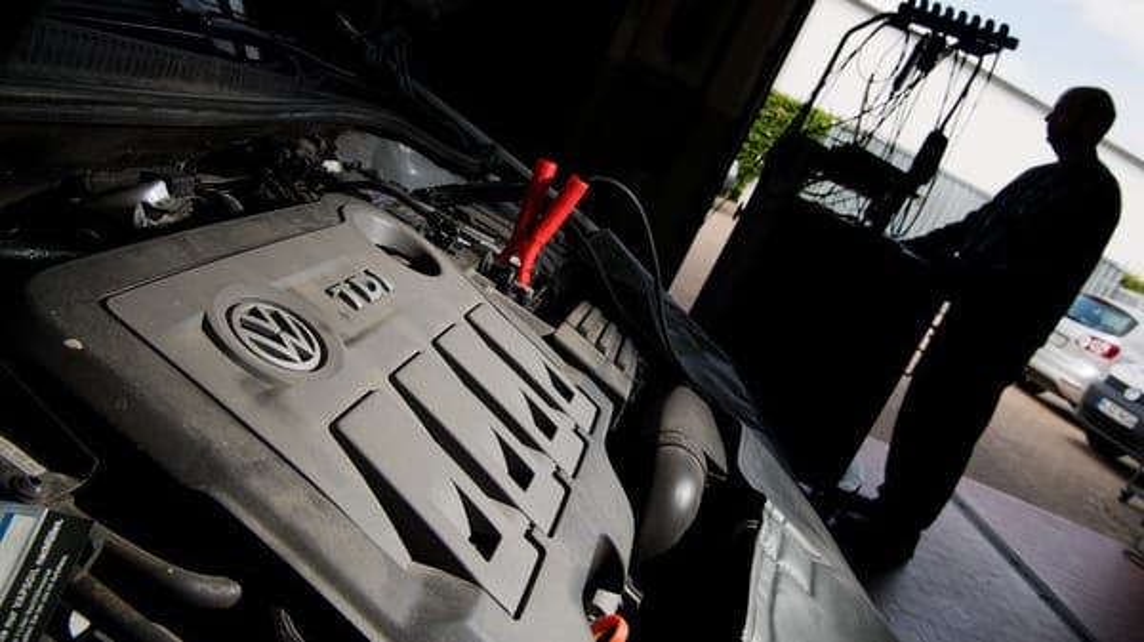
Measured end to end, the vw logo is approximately 73 mm.
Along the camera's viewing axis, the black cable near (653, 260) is 911 mm out.
